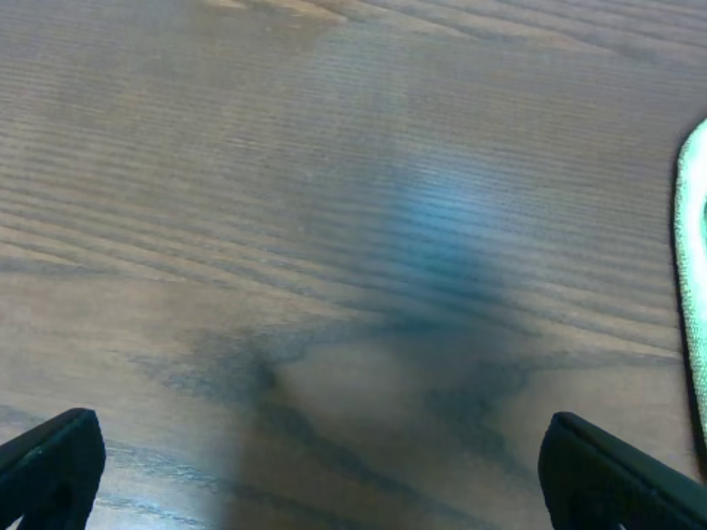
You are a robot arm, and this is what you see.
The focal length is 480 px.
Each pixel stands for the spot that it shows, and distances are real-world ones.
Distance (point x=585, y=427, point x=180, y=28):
29.0 centimeters
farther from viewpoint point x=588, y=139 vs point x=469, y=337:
point x=588, y=139
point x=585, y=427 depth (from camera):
8.7 centimeters
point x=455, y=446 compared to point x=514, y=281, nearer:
point x=455, y=446
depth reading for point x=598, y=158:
25.6 centimeters
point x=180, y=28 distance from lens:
27.4 centimeters
